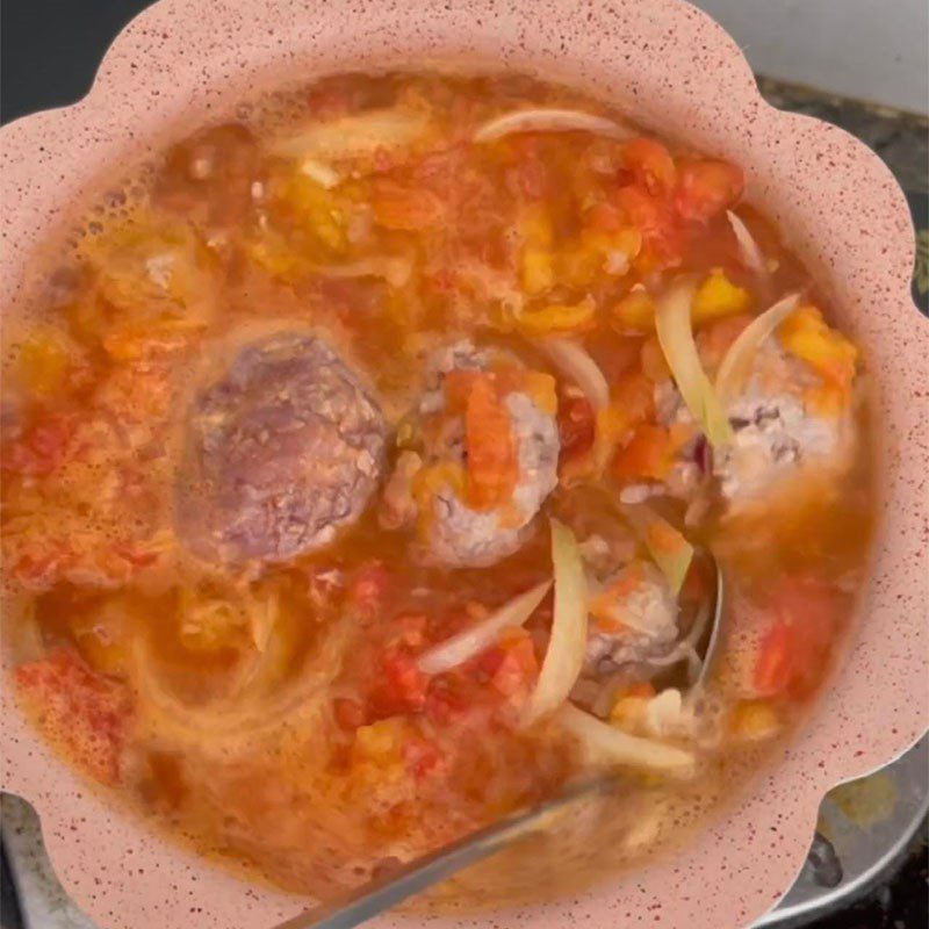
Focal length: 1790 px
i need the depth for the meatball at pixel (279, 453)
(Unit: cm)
37.1 centimeters
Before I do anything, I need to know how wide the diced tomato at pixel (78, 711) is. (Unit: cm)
1.9 centimeters
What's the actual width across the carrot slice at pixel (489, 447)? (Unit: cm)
1.0 centimeters
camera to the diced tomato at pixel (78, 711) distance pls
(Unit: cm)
38.0 centimeters
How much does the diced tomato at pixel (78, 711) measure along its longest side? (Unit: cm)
3.0 centimeters
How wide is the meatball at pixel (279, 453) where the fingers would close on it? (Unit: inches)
1.6 inches
